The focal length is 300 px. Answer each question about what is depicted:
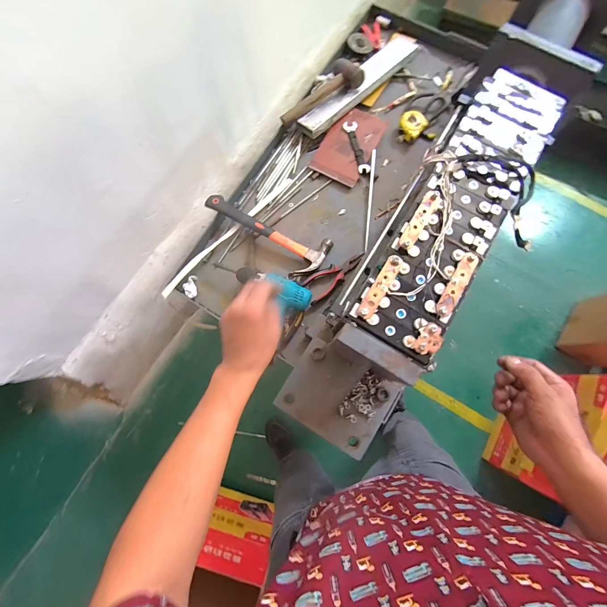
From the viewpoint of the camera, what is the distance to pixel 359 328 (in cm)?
44.8

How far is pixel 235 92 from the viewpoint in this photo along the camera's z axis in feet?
3.858

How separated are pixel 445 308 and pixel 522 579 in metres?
0.296

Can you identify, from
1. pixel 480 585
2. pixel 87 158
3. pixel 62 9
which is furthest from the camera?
pixel 87 158

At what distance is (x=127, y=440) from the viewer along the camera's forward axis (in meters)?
1.328

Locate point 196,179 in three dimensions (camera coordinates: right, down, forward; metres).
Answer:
(-0.442, -0.508, 1.253)

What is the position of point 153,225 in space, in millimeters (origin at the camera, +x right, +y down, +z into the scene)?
(-612, -317, 1244)

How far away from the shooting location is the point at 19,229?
2.933 feet

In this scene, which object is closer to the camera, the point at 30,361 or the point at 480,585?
the point at 480,585

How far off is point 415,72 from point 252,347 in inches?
40.27

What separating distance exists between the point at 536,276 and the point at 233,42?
1.658 metres

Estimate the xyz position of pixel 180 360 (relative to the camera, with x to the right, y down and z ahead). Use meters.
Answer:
(-0.561, 0.263, 1.394)

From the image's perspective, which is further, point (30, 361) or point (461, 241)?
point (30, 361)

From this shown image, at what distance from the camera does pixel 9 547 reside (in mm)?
1279

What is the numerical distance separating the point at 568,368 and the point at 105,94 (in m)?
2.097

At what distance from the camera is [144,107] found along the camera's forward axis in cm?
94.7

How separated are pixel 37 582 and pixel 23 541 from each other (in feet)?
0.681

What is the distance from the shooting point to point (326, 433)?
592mm

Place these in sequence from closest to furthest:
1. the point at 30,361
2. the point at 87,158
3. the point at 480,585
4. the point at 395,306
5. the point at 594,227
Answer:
the point at 480,585, the point at 395,306, the point at 87,158, the point at 30,361, the point at 594,227

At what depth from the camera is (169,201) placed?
1237 millimetres

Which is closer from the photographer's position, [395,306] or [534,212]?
[395,306]

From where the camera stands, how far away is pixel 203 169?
4.084ft

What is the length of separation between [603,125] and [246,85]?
160.7cm
